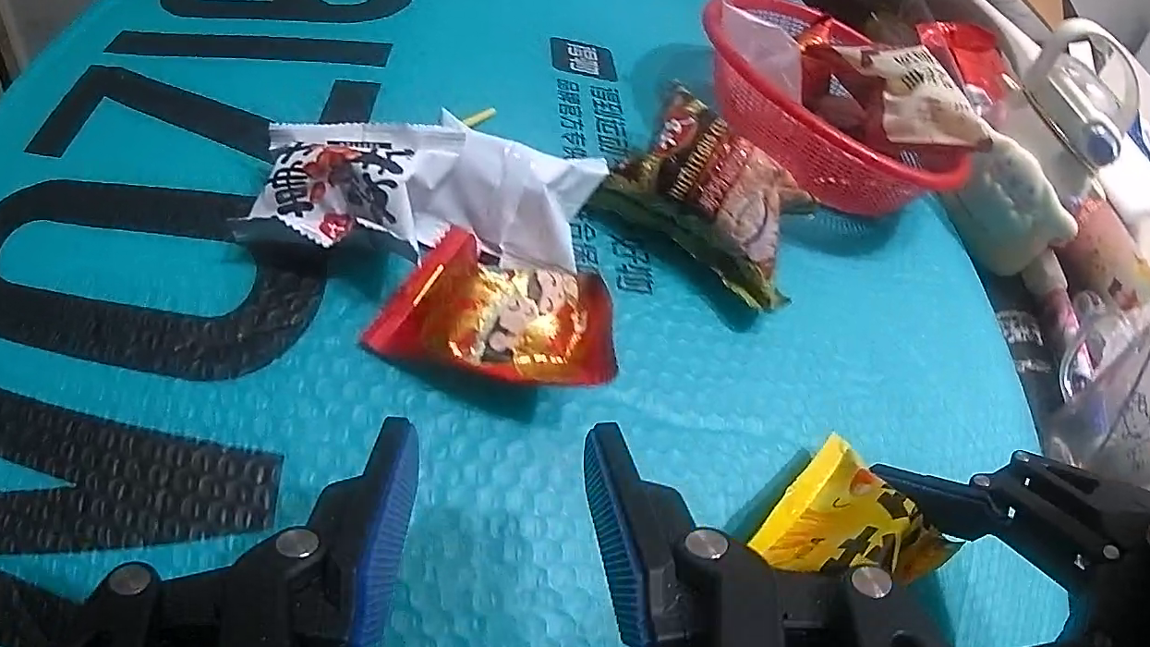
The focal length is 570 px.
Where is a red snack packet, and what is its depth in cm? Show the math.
Position in the image: (531, 322)
Endpoints: (399, 287), (610, 330)
Apparent size = sqrt((610 - 399)^2 + (330 - 287)^2) = 215 px
Physical size: about 6.9 cm
Depth = focal length * physical size / apparent size = 570 * 6.9 / 215 = 18.3 cm
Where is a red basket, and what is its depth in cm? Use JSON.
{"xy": [849, 176], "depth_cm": 22.9}
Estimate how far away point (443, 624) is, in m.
0.137
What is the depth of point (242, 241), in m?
0.197
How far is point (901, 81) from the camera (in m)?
0.228
